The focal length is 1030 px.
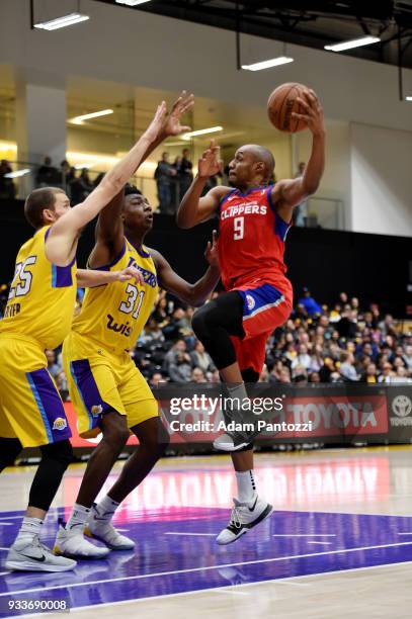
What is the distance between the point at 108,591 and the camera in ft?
16.8

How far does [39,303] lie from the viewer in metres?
5.82

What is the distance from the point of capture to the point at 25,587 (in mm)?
5250

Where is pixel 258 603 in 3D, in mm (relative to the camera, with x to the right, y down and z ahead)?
(244, 1364, 4770)

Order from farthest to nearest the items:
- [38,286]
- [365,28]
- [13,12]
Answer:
[365,28] → [13,12] → [38,286]

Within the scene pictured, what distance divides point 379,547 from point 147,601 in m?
2.10

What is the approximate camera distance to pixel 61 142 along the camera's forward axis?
24.9m

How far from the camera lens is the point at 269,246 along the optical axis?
6.90 meters

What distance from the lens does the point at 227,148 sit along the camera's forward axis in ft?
103

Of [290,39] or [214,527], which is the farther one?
[290,39]

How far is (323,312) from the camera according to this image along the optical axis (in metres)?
25.2

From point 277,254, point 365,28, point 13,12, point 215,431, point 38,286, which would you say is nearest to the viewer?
point 38,286

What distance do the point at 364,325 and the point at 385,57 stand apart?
1034cm

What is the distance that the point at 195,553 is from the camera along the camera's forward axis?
6.38 m

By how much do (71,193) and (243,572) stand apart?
54.9 feet

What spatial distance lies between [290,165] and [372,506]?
2231 centimetres

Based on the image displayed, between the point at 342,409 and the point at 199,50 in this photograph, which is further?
the point at 199,50

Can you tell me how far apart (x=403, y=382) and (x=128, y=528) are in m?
12.8

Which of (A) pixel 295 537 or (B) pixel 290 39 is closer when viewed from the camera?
(A) pixel 295 537

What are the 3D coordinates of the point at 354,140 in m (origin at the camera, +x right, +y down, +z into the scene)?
(4.39, -5.00, 30.31)

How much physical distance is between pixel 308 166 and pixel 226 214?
2.67 ft

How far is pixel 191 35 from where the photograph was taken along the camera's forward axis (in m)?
26.6

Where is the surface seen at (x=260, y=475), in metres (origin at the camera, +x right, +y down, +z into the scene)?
(0.69, 2.11, 13.03)
